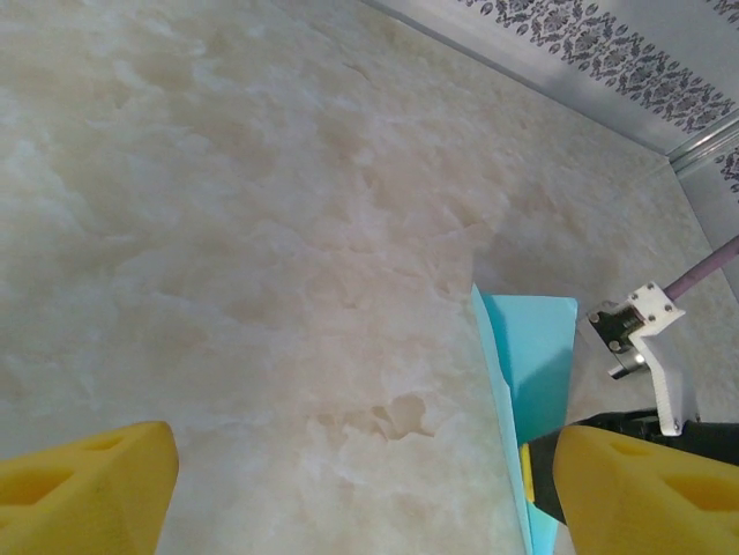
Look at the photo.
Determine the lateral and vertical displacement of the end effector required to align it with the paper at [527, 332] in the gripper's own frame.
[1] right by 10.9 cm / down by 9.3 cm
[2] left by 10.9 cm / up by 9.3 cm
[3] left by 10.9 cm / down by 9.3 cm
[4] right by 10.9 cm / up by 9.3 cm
[1] right by 10.9 cm / down by 9.3 cm
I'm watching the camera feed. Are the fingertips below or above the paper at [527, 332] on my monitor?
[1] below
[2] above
[1] below
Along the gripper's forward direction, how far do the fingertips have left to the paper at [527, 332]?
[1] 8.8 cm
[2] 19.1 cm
[2] 19.1 cm
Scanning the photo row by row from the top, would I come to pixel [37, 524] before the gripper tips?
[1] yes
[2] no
[2] no
